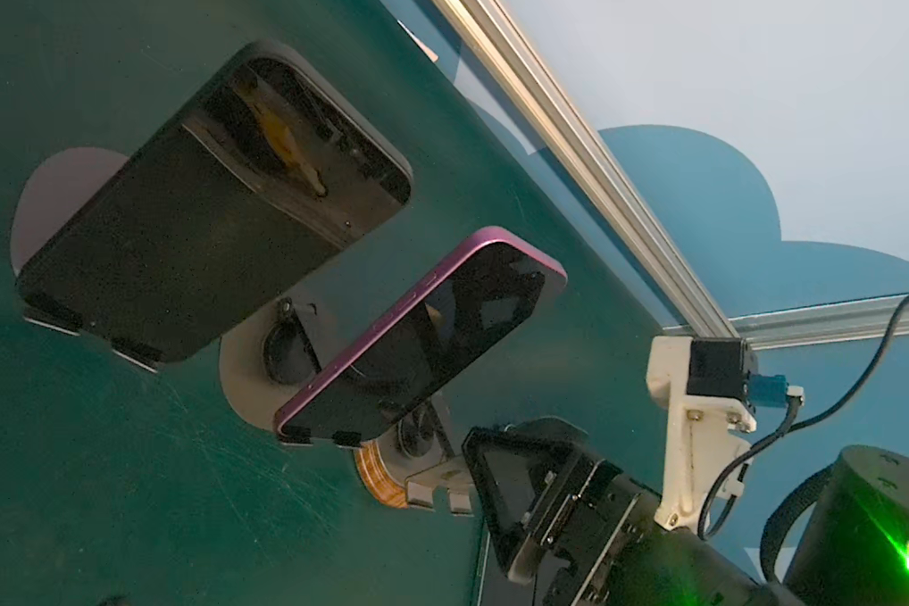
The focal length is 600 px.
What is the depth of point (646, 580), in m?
0.255
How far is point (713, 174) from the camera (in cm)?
58.5
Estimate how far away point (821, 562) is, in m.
0.208
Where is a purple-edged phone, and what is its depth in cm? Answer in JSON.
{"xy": [497, 278], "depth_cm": 25.5}
